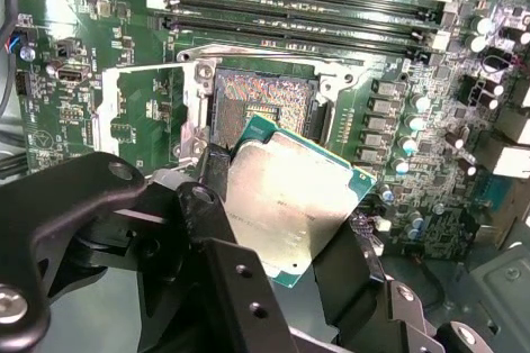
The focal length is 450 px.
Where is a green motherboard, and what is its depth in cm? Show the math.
Location: (155, 57)
Opposite edges: (21, 109), (504, 109)
Apparent size = 504 - 21 = 483 px
Physical size ~ 28.9 cm
Distance from the camera = focal length * physical size / apparent size = 450 * 28.9 / 483 = 26.9 cm
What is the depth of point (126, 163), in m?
0.109
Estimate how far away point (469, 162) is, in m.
0.280
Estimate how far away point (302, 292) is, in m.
0.279
